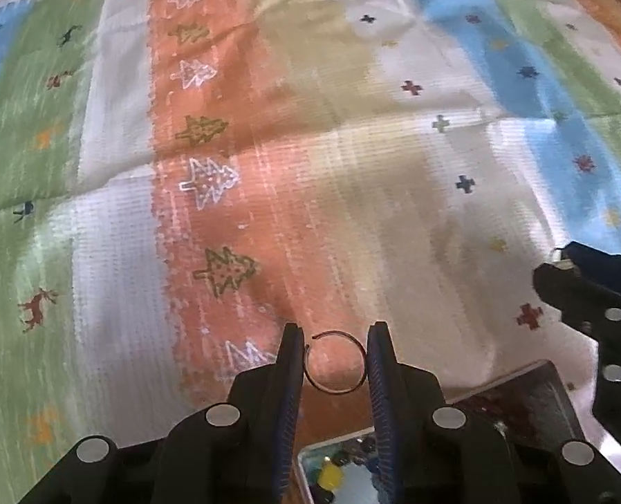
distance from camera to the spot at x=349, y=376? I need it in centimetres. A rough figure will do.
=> 25 cm
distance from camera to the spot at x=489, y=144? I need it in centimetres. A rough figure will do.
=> 32 cm
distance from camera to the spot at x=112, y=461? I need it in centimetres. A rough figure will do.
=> 6 cm
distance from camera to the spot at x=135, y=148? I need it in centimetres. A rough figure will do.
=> 31 cm
